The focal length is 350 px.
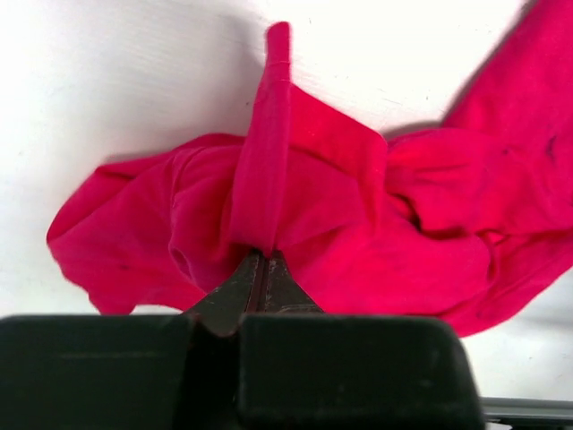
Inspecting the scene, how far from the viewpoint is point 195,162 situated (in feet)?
0.56

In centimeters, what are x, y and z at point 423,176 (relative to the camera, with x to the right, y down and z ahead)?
(8.1, -2.4, 19.9)

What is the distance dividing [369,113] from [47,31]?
167mm

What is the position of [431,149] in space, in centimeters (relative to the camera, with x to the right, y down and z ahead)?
(8.6, -3.9, 19.8)

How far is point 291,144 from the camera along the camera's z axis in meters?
0.17

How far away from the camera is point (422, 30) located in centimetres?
18.0

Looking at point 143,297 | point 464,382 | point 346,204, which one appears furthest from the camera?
point 143,297

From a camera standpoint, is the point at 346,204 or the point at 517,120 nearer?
the point at 346,204

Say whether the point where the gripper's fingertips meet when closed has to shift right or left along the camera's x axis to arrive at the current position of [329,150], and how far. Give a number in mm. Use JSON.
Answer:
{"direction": "right", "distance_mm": 31}

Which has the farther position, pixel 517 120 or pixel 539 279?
pixel 539 279

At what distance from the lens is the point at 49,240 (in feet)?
0.67

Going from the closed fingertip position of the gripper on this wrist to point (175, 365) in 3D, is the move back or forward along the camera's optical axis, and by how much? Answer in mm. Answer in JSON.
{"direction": "back", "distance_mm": 113}

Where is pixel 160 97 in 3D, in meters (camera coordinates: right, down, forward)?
(-0.063, -0.064, 0.184)

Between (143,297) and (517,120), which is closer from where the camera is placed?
(517,120)

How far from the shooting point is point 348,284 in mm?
202

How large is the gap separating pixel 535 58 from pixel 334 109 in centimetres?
11.0

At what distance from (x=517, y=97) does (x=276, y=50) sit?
5.50 inches

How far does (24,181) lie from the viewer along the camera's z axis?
0.668 feet

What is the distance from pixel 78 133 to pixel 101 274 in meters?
0.09

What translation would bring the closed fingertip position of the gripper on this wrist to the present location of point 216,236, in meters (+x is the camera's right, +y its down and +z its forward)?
(-0.022, -0.009, 0.002)

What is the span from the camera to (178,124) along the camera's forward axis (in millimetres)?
194

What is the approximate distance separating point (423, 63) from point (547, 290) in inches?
10.87

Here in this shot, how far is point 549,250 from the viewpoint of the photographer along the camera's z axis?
249 millimetres

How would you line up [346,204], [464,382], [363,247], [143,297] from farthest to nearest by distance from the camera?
[143,297] > [363,247] > [346,204] > [464,382]

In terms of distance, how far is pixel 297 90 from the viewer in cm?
18.2

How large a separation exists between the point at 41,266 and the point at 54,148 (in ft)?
0.32

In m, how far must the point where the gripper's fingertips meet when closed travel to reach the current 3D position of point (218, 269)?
0.02
